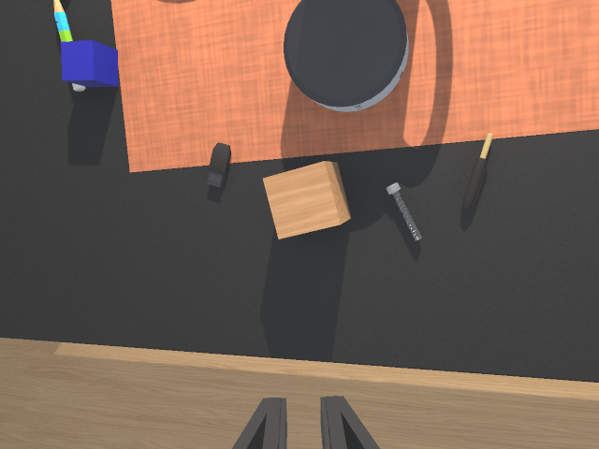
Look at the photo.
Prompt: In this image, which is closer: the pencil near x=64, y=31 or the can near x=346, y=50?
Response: Closer: the can

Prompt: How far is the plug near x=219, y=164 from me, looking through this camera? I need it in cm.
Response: About 37.1 centimetres from the camera.

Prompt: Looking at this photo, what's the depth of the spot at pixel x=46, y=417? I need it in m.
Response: Roughly 1.532 metres.

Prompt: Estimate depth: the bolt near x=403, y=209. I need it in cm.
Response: Estimated at 33.6 centimetres.

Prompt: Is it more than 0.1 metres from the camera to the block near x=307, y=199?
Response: yes

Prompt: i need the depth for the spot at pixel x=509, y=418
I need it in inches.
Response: It's about 44.5 inches away.

